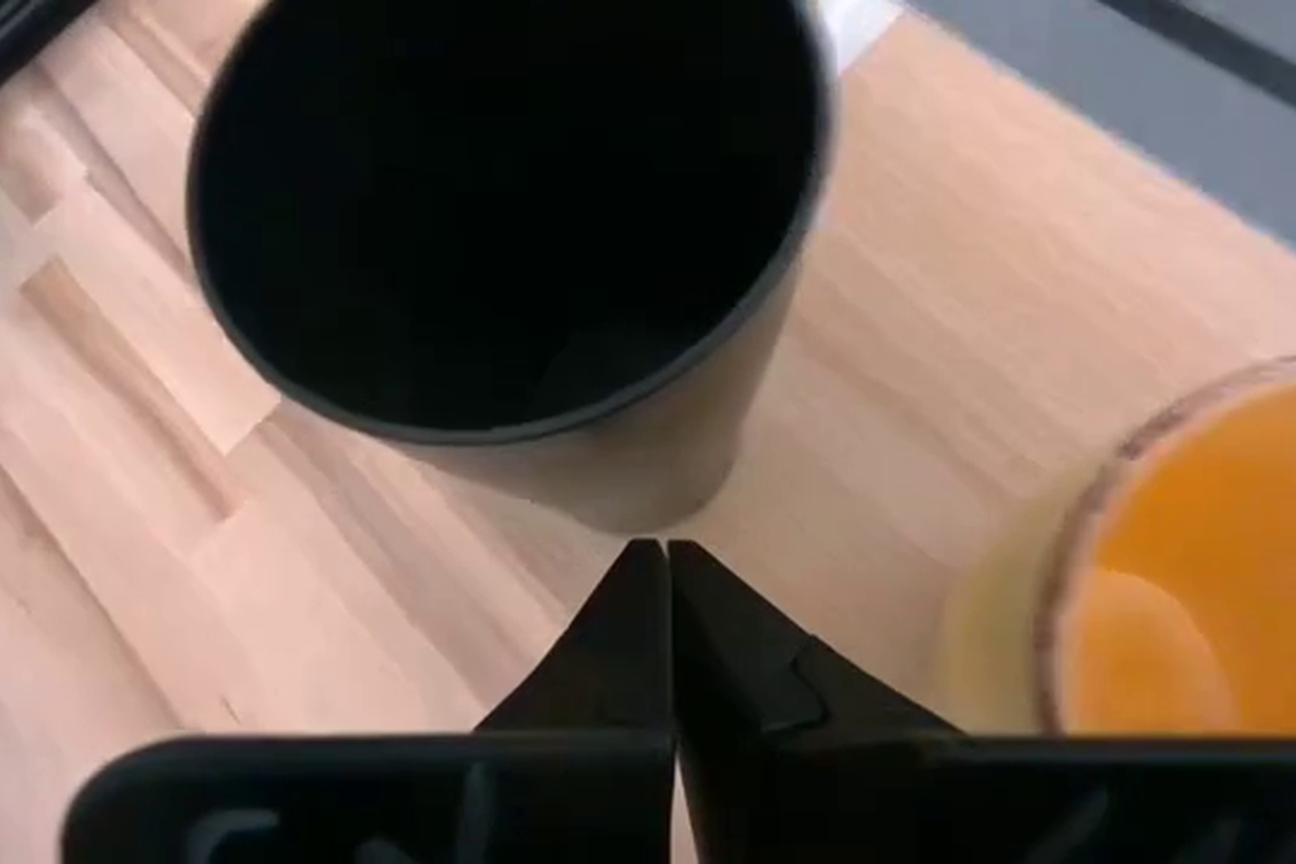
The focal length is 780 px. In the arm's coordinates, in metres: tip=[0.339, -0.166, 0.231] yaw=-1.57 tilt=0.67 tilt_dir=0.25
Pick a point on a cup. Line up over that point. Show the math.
Cup: at (1165, 610)
Going straight down, the gripper lands at: (730, 635)
Gap right in the image: about 0.098 m
Gap up in the image: about -0.002 m
Image right, in the arm's axes = (cos(yaw), sin(yaw)) = (cos(-1.57), sin(-1.57)) = (0.001, -1.000)
Image up, in the arm's axes = (-sin(yaw), cos(yaw)) = (1.000, 0.001)
Move = gap right * image right + gap up * image up = 0.098 * (0.001, -1.000) + (-0.002) * (1.000, 0.001) = (-0.002, -0.098) m
New position = tip + move = (0.339, -0.166) + (-0.002, -0.098) = (0.337, -0.264) m
Distance to move = sqrt((-0.002)^2 + (-0.098)^2) = 0.098 m
Lined up already (within 0.02 m)? 0.098 >= 0.02, so no
